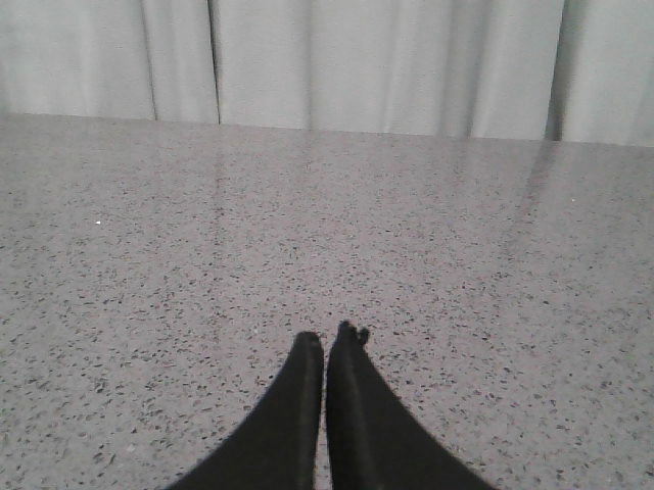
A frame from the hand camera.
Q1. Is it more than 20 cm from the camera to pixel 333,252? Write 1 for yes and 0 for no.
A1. 1

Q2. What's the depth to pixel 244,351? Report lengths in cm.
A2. 24.0 cm

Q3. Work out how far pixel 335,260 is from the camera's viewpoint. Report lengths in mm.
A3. 324 mm

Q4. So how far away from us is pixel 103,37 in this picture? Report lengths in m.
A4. 0.541 m

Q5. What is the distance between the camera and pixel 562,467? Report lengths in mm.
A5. 194 mm

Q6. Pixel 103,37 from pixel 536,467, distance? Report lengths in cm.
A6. 55.4 cm

